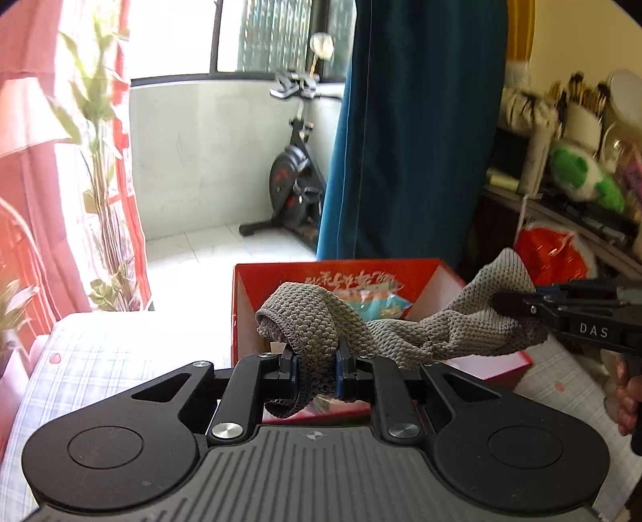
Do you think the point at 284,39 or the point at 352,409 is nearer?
the point at 352,409

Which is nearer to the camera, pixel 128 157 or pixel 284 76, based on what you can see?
pixel 128 157

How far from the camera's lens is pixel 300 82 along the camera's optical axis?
1501mm

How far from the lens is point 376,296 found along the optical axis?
38.6 cm

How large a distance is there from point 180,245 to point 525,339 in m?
1.88

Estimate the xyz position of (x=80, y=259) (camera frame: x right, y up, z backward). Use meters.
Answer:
(-0.514, 0.027, -0.504)

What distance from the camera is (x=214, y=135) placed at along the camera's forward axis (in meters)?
1.71

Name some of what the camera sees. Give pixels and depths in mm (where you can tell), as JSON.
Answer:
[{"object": "teal curtain", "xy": [417, 132], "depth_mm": 430}, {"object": "grey knitted cloth", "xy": [385, 329]}, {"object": "red plastic bag", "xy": [549, 252], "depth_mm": 379}, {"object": "light checked sheet", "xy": [100, 361], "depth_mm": 353}, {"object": "exercise bike", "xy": [294, 176]}, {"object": "open red cardboard box", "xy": [281, 276]}]

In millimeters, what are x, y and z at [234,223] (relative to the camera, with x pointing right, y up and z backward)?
(-584, 341, -2065)

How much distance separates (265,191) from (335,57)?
1.14 meters

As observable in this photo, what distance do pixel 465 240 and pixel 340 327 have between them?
504 mm

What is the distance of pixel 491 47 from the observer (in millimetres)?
324

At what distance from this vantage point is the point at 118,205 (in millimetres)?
685

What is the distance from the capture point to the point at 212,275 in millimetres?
1487

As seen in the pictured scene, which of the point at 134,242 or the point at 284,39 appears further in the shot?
the point at 284,39

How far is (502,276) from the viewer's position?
20.4 cm

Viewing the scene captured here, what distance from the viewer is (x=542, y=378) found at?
0.39 meters

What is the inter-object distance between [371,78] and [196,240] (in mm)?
1671
